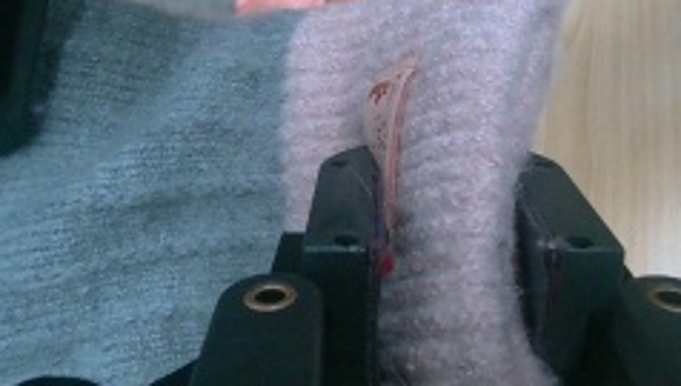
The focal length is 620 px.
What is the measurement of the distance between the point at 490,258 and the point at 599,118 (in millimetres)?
249

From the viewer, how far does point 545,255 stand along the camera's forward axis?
77mm

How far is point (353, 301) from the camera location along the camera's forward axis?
0.076m

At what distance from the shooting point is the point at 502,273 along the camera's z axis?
0.086 metres

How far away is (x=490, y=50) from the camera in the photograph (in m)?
0.103

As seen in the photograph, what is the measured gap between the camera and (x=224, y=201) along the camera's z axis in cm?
14.7

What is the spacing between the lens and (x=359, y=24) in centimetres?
14.7

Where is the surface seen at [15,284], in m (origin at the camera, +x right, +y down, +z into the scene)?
(-0.073, 0.021, 0.144)

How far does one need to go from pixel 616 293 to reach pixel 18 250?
5.07 inches

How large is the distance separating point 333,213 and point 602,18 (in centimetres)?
29.9

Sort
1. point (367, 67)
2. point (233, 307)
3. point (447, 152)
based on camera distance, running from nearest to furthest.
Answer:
point (233, 307) < point (447, 152) < point (367, 67)

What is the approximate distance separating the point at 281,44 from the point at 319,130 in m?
0.036

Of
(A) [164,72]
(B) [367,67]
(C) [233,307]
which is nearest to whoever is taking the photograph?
(C) [233,307]

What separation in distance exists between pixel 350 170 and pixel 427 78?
23 millimetres

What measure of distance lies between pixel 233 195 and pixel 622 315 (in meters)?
0.096

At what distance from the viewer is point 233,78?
0.162 metres

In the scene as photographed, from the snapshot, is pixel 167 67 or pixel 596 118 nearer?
pixel 167 67

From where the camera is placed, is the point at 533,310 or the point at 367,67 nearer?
the point at 533,310

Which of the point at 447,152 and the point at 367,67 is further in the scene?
the point at 367,67

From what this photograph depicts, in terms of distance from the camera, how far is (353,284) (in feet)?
0.249

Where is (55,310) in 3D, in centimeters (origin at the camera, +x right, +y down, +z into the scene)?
(-6.4, 2.6, 14.4)

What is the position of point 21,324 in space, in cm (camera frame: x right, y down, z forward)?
(-7.1, 2.9, 14.3)

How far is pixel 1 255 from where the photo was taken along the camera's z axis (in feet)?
0.484
